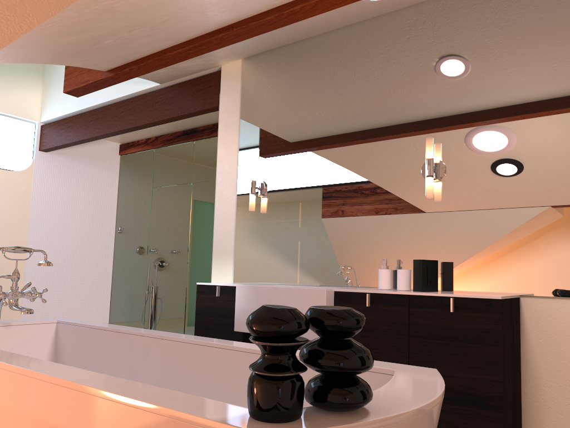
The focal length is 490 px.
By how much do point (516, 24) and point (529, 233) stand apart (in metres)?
1.10

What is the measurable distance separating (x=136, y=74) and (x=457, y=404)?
242 cm

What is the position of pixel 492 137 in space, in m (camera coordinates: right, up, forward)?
(1.07, 0.50, 2.55)

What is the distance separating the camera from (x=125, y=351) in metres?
2.18

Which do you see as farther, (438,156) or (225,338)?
(225,338)

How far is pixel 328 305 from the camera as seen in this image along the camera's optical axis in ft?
8.35

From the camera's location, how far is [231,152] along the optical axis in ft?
12.0

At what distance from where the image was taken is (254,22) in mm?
2238

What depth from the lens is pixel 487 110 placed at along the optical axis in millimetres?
2582

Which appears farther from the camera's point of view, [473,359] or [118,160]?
[118,160]

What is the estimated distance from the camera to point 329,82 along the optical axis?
321 cm

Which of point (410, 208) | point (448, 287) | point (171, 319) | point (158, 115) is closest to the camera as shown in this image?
point (448, 287)

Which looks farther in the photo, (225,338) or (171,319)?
(171,319)

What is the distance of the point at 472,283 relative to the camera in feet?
8.29

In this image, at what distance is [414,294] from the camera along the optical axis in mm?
2326

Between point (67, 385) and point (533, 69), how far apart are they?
2493mm

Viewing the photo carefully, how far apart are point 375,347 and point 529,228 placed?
944mm

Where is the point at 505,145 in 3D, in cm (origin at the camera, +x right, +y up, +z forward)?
(112, 45, 250)

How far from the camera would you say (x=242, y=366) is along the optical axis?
1.77 metres

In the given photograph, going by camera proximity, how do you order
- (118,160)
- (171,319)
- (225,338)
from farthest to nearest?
(118,160)
(171,319)
(225,338)

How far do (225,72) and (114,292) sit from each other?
3.40 m

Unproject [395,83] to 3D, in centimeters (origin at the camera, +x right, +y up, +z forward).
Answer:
(66, 89, 292)

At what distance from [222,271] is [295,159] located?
979 mm
